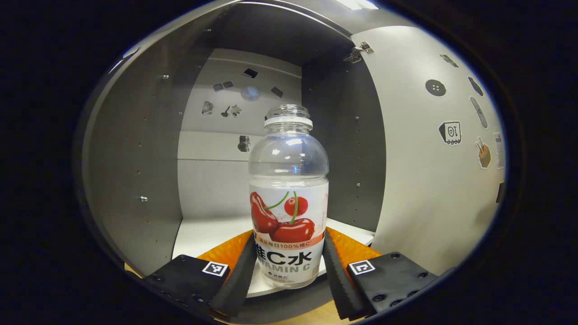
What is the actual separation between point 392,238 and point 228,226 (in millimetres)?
346

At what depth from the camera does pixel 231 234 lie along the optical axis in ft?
0.819

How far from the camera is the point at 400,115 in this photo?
18.6cm

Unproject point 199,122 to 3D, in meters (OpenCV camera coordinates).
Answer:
(-0.228, -0.126, 0.307)

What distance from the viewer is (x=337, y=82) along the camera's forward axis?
329 millimetres

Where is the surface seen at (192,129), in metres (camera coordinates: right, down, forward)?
(-0.240, -0.103, 0.298)

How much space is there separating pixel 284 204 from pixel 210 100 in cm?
39.1

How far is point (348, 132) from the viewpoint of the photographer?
0.312 m

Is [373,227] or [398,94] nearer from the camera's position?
[398,94]

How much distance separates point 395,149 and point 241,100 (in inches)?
16.05

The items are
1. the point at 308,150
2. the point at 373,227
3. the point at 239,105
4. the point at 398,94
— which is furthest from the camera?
the point at 239,105

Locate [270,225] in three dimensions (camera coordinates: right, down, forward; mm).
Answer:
(-12, 47, 90)

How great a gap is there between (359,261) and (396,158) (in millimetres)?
216

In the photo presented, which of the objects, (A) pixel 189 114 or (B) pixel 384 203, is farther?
(A) pixel 189 114

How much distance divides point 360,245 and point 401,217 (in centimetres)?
16.4

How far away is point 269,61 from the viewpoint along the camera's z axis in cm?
41.6

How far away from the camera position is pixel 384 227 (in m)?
0.204

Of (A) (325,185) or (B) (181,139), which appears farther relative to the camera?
(B) (181,139)

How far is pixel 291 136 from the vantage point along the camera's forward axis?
9.9 centimetres

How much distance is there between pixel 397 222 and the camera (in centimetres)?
18.2

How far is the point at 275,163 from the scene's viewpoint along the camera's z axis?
93mm

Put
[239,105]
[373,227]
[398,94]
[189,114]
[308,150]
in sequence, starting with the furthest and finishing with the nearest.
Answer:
1. [239,105]
2. [189,114]
3. [373,227]
4. [398,94]
5. [308,150]

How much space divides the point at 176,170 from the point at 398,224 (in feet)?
1.558
